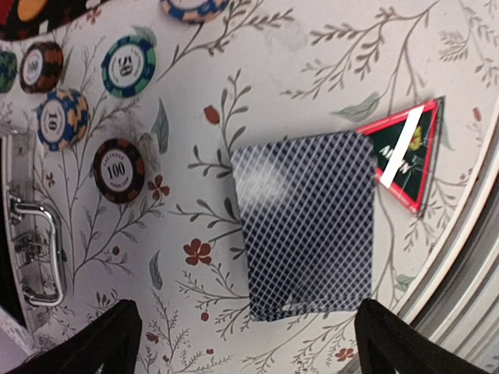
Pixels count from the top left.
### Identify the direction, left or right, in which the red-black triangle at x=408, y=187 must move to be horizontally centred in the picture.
left

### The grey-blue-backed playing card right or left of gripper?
right

